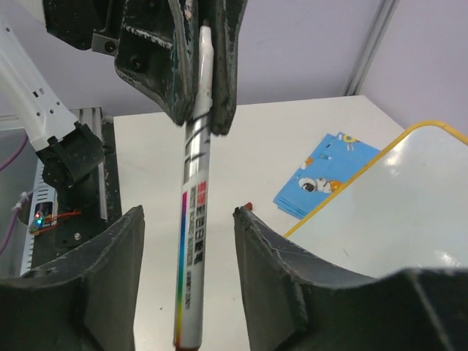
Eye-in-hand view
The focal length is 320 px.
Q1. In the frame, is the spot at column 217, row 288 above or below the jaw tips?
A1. Below.

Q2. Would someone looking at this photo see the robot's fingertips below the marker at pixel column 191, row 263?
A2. No.

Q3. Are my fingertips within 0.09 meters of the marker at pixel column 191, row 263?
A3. Yes.

